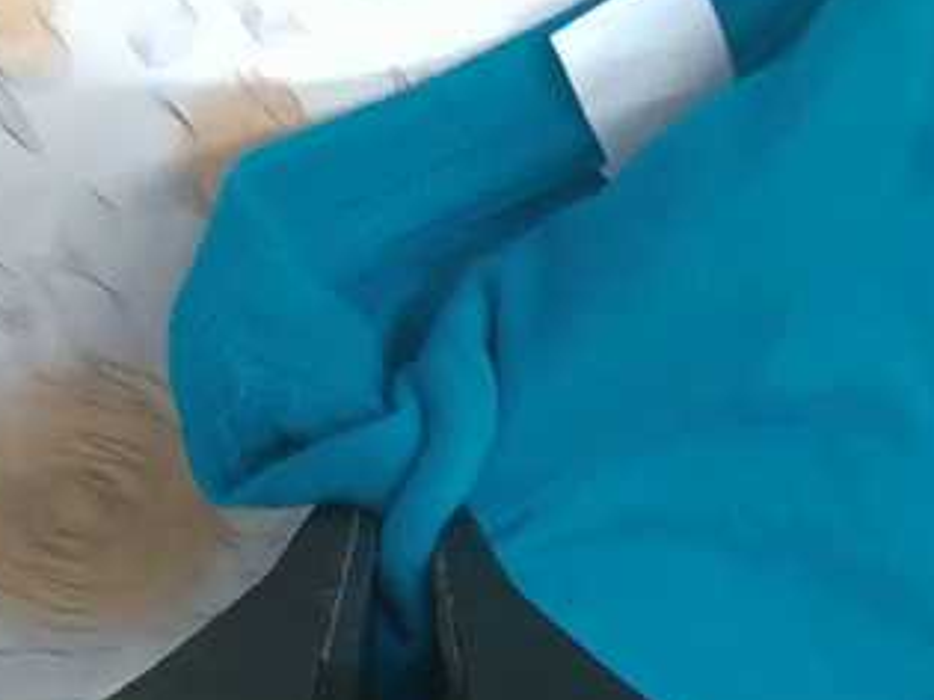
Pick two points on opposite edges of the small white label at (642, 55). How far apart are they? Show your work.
Physical size ~ 2.0 cm
Edges: (609, 1), (681, 117)
Size in pixels = sqrt((681 - 609)**2 + (117 - 1)**2) = 137 px
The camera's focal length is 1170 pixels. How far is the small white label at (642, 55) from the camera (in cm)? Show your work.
Depth = focal length * physical size / size in pixels = 1170 * 2.0 / 137 = 17.1 cm
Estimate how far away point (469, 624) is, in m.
0.097
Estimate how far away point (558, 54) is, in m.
0.170
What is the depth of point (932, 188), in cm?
18.2
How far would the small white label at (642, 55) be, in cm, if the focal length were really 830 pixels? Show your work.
Depth = focal length * physical size / size in pixels = 830 * 2.0 / 137 = 12.1 cm
